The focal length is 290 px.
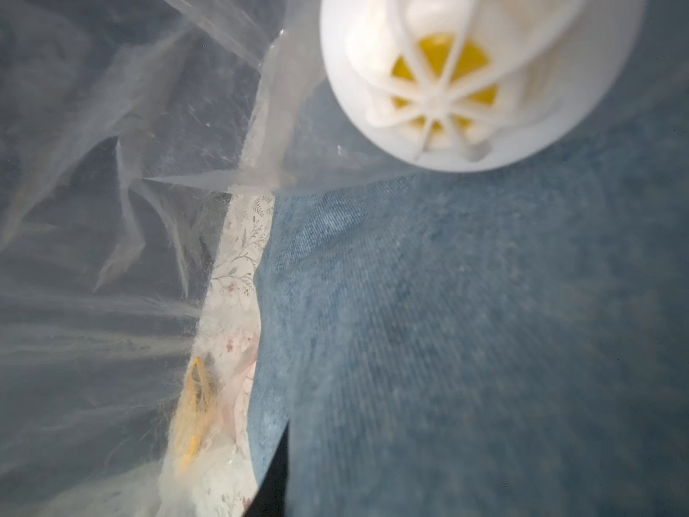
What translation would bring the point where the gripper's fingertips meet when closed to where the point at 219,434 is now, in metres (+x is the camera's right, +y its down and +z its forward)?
(-0.151, 0.150, 0.256)

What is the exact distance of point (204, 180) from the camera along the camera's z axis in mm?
503

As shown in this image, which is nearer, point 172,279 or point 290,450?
point 290,450

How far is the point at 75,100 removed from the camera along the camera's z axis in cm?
39.0

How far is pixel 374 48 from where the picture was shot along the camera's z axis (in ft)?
0.221

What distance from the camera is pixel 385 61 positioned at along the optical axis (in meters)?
0.066

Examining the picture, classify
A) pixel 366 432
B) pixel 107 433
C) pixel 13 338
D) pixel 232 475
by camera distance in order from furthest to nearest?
pixel 107 433
pixel 13 338
pixel 232 475
pixel 366 432

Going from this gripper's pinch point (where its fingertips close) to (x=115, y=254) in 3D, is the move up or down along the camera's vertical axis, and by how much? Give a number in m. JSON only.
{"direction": "up", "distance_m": 0.055}

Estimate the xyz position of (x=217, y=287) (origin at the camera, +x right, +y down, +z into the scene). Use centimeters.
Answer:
(-19.9, 4.2, 45.3)

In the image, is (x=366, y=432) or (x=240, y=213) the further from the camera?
(x=240, y=213)

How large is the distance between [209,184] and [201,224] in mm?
68

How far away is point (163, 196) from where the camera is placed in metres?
0.473

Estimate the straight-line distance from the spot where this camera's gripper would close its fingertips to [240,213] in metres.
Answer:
0.416

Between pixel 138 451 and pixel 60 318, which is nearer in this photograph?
pixel 60 318

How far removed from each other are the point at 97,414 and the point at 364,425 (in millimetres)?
584

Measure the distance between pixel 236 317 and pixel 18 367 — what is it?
0.991 feet

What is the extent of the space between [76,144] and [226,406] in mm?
394

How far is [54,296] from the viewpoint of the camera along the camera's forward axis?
403 mm

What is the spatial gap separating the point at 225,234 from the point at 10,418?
0.360 metres

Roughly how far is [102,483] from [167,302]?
0.292 meters

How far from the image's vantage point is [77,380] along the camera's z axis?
16.96 inches

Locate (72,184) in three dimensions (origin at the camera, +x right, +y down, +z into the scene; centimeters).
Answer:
(-38.4, -9.8, 40.4)

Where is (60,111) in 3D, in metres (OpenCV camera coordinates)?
(-0.380, -0.183, 0.383)

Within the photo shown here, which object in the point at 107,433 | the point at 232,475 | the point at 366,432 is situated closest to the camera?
the point at 366,432

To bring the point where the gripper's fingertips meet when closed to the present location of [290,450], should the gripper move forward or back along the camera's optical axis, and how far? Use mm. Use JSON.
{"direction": "back", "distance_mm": 24}

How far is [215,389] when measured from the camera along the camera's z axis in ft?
1.262

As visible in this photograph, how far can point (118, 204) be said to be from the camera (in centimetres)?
43.8
